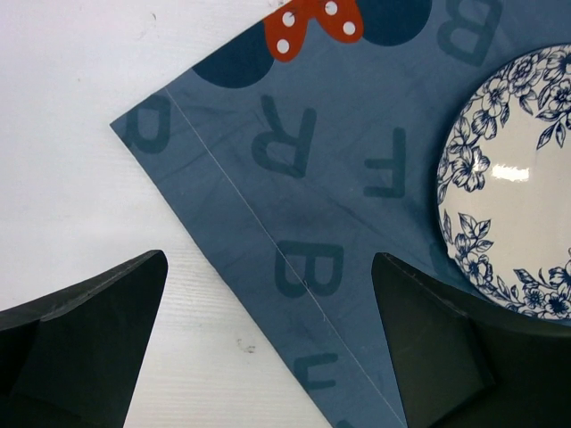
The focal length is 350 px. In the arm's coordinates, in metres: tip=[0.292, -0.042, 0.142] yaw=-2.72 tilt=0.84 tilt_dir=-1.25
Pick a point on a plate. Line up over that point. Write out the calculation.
Plate: pixel (504, 171)
Spot straight below the gripper: (258, 233)
Offset right in the image ≈ 0.198 m
Offset up in the image ≈ 0.049 m
Image right, in the arm's axes = (cos(yaw), sin(yaw)) = (cos(-2.72), sin(-2.72)) = (-0.912, -0.409)
Image up, in the arm's axes = (-sin(yaw), cos(yaw)) = (0.409, -0.912)
Move = offset right × image right + offset up × image up = 0.198 × (-0.912, -0.409) + 0.049 × (0.409, -0.912) = (-0.161, -0.126) m
New position = tip + move = (0.292, -0.042) + (-0.161, -0.126) = (0.131, -0.168) m
Length of the move = √((-0.161)² + (-0.126)²) = 0.204 m
Already lined up (within 0.02 m)? 0.204 ≥ 0.02, so no
